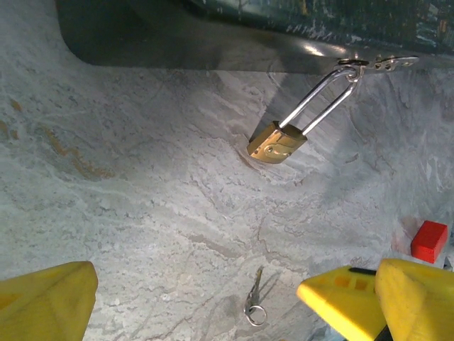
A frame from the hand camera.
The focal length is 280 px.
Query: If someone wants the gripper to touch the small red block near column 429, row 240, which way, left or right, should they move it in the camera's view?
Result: Right
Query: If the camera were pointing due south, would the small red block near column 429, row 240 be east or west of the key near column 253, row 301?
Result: West
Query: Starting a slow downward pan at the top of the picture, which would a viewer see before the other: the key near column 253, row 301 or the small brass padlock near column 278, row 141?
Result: The small brass padlock
